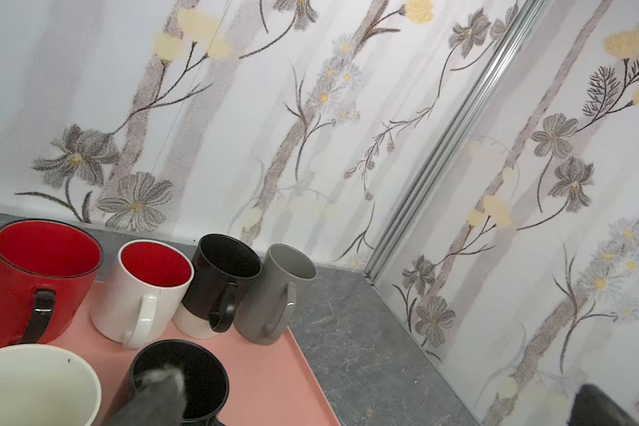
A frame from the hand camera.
Are both of these false from the camera's view: 'the large black mug at column 223, row 285 is right of the gripper' and 'the gripper is left of the large black mug at column 223, row 285'?
yes

If the photo is rotated 180 degrees, on which side of the white glazed ceramic mug at column 16, row 407 does the large black mug at column 223, row 285 appear, left or right?
left

Suppose the wrist-camera picture is spun 180 degrees. Of the white glazed ceramic mug at column 16, row 407 or the large black mug at column 223, row 285, which ends up closer to the image's bottom?
the large black mug

